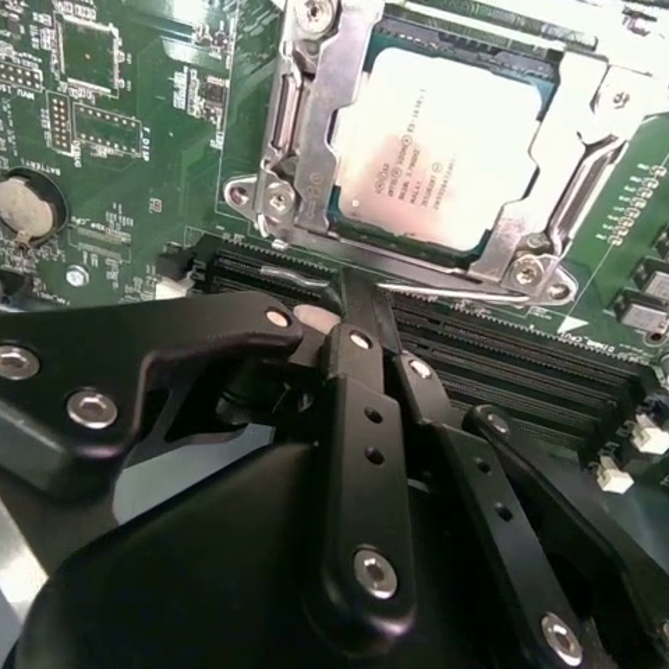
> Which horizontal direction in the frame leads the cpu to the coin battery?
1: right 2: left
2
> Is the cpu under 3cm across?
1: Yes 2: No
2
